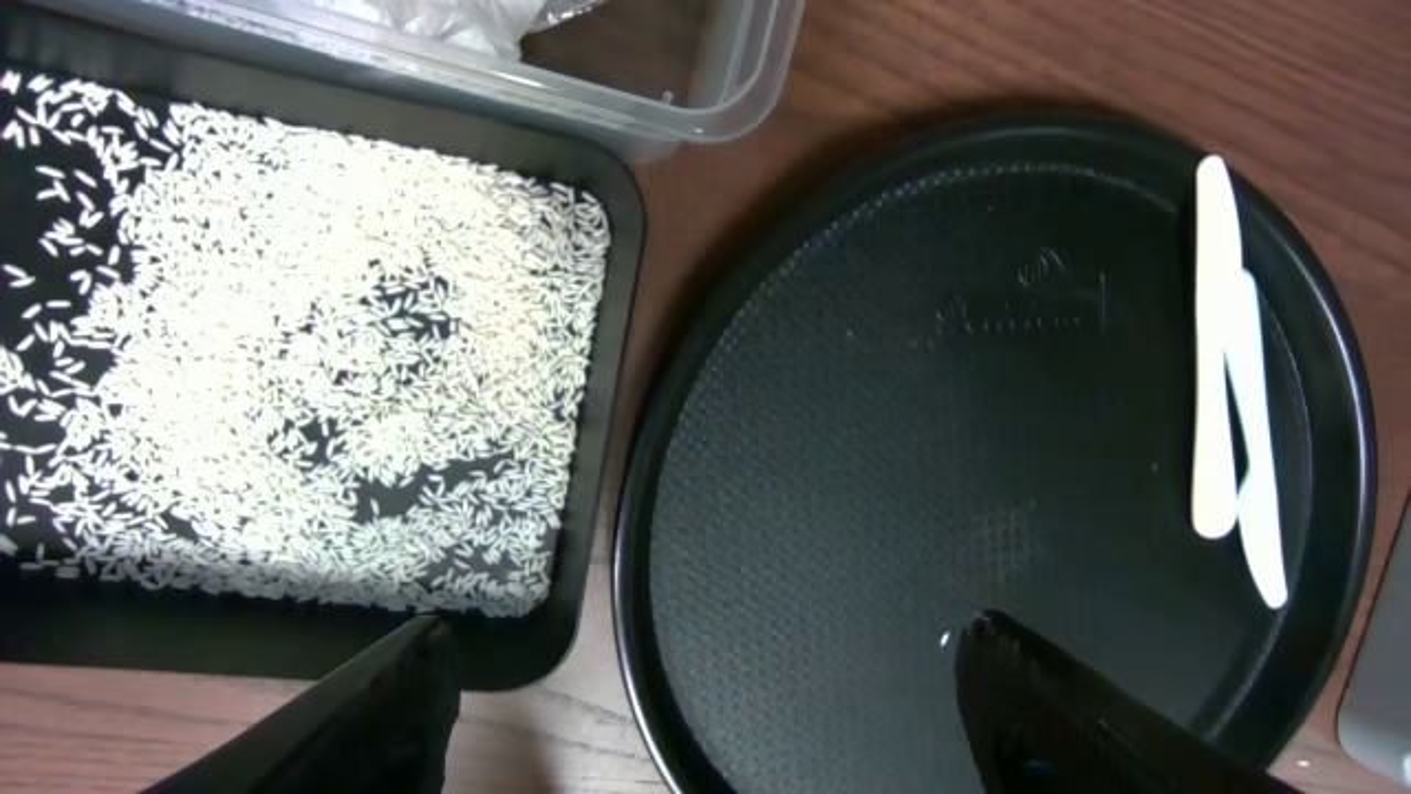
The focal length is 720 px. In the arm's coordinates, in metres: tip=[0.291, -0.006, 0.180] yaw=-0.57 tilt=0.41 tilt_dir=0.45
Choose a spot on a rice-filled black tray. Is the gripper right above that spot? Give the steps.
Rice-filled black tray: at (80, 618)
Where the gripper would land: (603, 433)
Offset right in the picture ≈ -0.175 m
Offset up in the picture ≈ -0.059 m
Picture right, in the arm's axes = (cos(yaw), sin(yaw)) = (cos(-0.57), sin(-0.57)) = (0.842, -0.540)
Picture up, in the arm's axes = (-sin(yaw), cos(yaw)) = (0.540, 0.842)
Move = offset right × picture right + offset up × picture up = -0.175 × (0.842, -0.540) + (-0.059) × (0.540, 0.842) = (-0.179, 0.045) m
Goal = tip + move = (0.291, -0.006) + (-0.179, 0.045) = (0.112, 0.039) m
Length of the move = √((-0.179)² + 0.045²) = 0.185 m
Lined up (within 0.02 m)? 0.185 ≥ 0.02, so no
